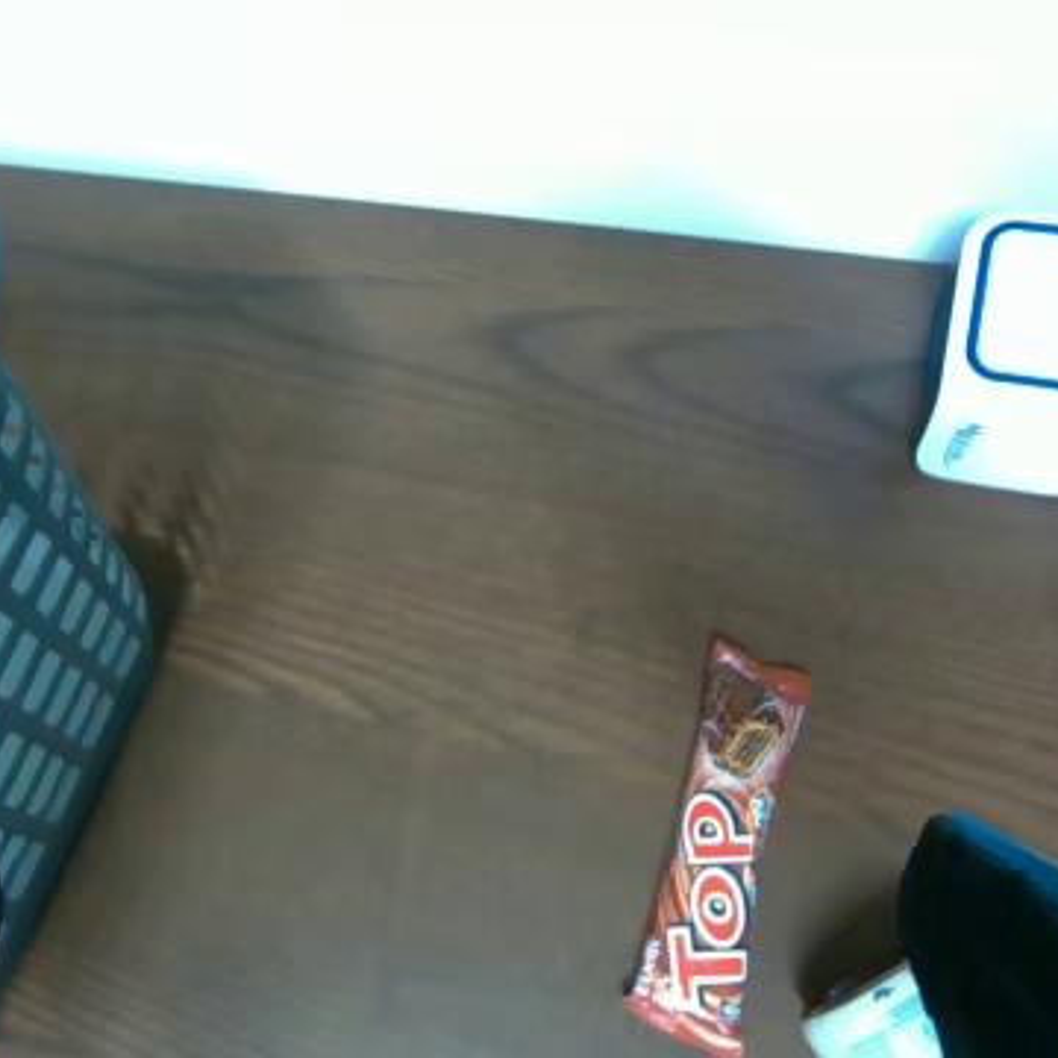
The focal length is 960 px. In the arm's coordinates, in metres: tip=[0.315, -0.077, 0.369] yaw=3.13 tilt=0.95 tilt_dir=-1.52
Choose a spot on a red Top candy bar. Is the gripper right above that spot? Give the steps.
Red Top candy bar: at (692, 965)
Going straight down, the gripper lands at: (517, 1000)
Gap right in the picture: about 0.076 m
Gap up in the picture: about 0.013 m
Picture right, in the arm's axes = (cos(yaw), sin(yaw)) = (cos(3.13), sin(3.13)) = (-1.000, 0.012)
Picture up, in the arm's axes = (-sin(yaw), cos(yaw)) = (-0.012, -1.000)
Move = gap right * picture right + gap up * picture up = 0.076 * (-1.000, 0.012) + 0.013 * (-0.012, -1.000) = (-0.076, -0.012) m
Goal = tip + move = (0.315, -0.077) + (-0.076, -0.012) = (0.239, -0.089) m
Length of the move = sqrt((-0.076)^2 + (-0.012)^2) = 0.077 m
Lined up (within 0.02 m)? 0.077 >= 0.02, so no
